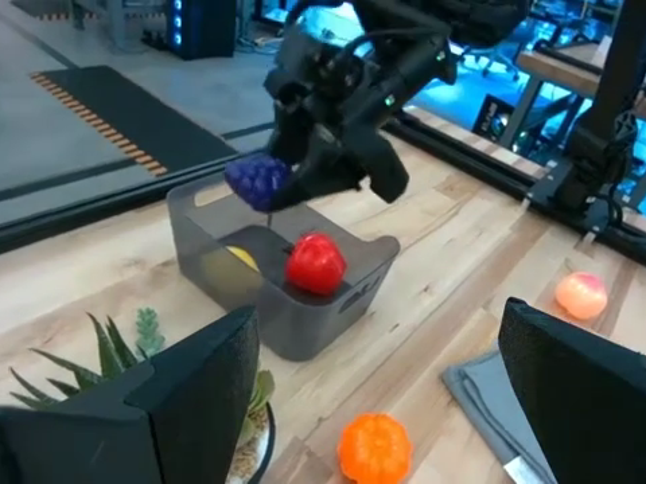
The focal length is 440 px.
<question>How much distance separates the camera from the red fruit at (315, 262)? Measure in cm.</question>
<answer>42.1cm</answer>
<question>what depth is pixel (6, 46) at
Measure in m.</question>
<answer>3.195m</answer>
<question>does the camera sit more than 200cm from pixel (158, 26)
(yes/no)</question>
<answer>yes</answer>
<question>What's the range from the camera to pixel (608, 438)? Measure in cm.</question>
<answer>6.7cm</answer>
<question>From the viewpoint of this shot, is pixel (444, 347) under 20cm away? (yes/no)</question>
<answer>no</answer>
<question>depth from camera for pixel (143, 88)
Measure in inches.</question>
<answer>120.1in</answer>
